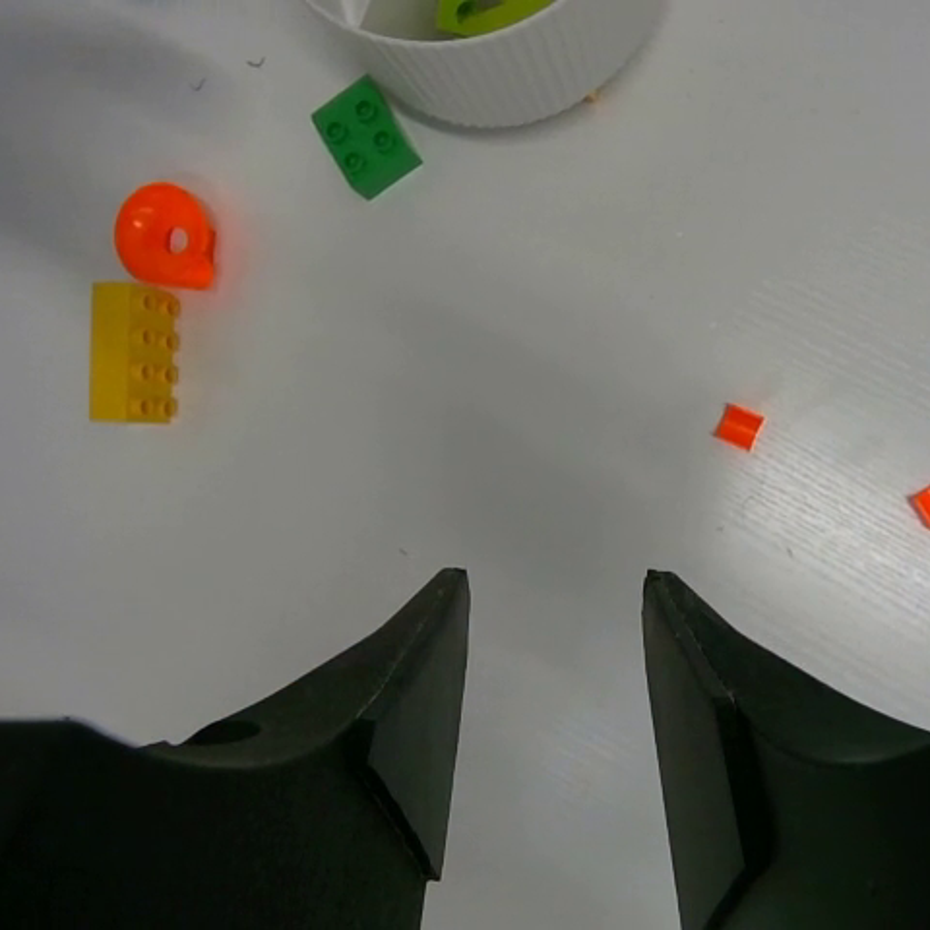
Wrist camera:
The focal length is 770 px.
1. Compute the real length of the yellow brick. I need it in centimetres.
Approximately 6 centimeters.
